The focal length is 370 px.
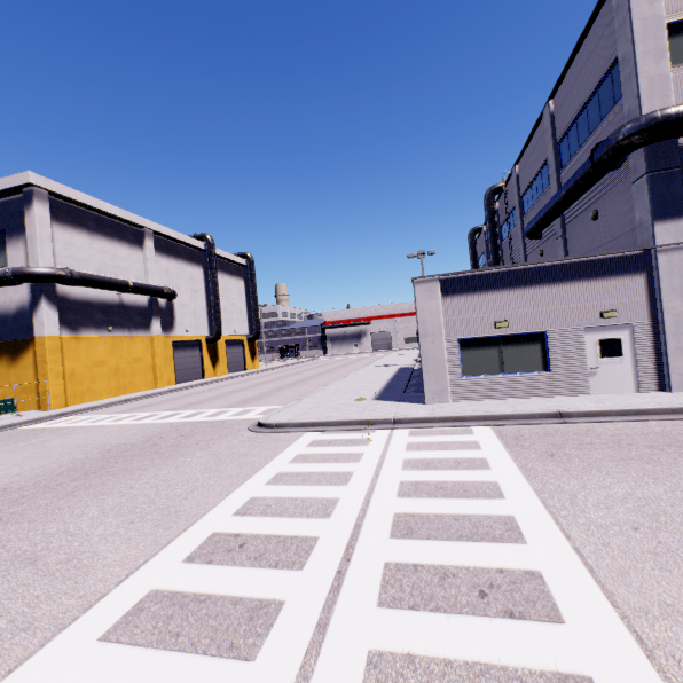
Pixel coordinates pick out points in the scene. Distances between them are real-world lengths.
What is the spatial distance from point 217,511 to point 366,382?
681 inches

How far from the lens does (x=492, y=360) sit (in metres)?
14.1

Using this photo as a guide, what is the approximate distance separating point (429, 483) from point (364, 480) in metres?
1.32

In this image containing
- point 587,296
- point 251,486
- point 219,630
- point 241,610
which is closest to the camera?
point 219,630

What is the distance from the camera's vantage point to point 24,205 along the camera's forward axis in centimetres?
2401

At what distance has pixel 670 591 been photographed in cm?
401

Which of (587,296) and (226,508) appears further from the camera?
(587,296)

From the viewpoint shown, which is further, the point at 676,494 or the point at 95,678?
the point at 676,494

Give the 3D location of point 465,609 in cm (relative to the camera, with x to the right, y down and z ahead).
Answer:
(133, 286, 399)

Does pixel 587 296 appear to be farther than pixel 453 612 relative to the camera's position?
Yes

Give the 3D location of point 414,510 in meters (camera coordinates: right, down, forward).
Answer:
(1.23, 2.88, 6.30)

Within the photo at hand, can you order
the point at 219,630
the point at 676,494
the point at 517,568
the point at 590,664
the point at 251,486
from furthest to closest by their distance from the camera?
the point at 251,486 → the point at 676,494 → the point at 517,568 → the point at 219,630 → the point at 590,664

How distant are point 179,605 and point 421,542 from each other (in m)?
3.24

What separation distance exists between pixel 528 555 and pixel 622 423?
305 inches

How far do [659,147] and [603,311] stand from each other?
18.6 ft

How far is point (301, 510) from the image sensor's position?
262 inches

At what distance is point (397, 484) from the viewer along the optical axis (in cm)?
749

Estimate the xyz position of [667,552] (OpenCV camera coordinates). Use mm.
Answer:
(4018, 2610, 4658)

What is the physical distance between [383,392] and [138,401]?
19181mm

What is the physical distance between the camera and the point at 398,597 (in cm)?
424

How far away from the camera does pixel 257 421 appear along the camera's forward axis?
590 inches

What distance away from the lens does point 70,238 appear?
26.6m

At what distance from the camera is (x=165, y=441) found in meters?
13.0
